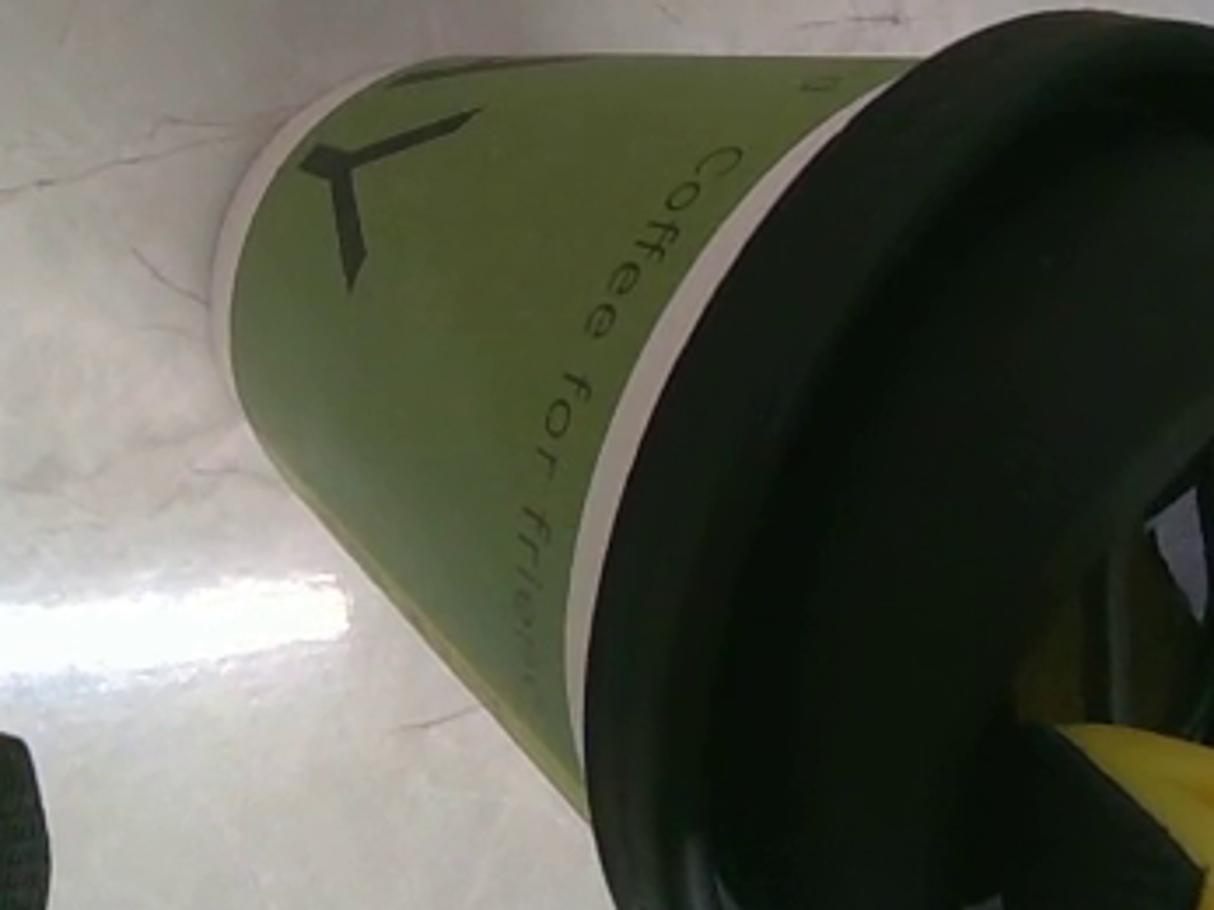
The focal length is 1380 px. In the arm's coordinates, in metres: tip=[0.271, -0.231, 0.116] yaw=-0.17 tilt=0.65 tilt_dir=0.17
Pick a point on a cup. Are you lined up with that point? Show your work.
Cup: at (460, 383)
Spot straight below the gripper: (520, 801)
Gap right in the picture ≈ 0.013 m (as if seen from straight overhead; perspective puts the point's pixel left of the landing spot)
Gap up in the picture ≈ 0.021 m
Picture right, in the arm's axes = (cos(yaw), sin(yaw)) = (cos(-0.17), sin(-0.17)) = (0.986, -0.169)
Picture up, in the arm's axes = (-sin(yaw), cos(yaw)) = (0.169, 0.986)
Move = gap right · picture right + gap up · picture up = 0.013 · (0.986, -0.169) + 0.021 · (0.169, 0.986) = (0.016, 0.019) m
Target = tip + move = (0.271, -0.231) + (0.016, 0.019) = (0.287, -0.212) m
Length of the move = √(0.016² + 0.019²) = 0.025 m
Lined up (within 0.02 m)? 0.025 ≥ 0.02, so no
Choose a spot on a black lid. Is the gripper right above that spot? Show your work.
Black lid: at (984, 488)
Spot straight below the gripper: (520, 801)
Gap right in the picture ≈ 0.019 m
Gap up in the picture ≈ 0.026 m
Picture right, in the arm's axes = (cos(yaw), sin(yaw)) = (cos(-0.17), sin(-0.17)) = (0.986, -0.169)
Picture up, in the arm's axes = (-sin(yaw), cos(yaw)) = (0.169, 0.986)
Move = gap right · picture right + gap up · picture up = 0.019 · (0.986, -0.169) + 0.026 · (0.169, 0.986) = (0.023, 0.022) m
Target = tip + move = (0.271, -0.231) + (0.023, 0.022) = (0.294, -0.209) m
Length of the move = √(0.023² + 0.022²) = 0.032 m
Lined up (within 0.02 m)? 0.032 ≥ 0.02, so no
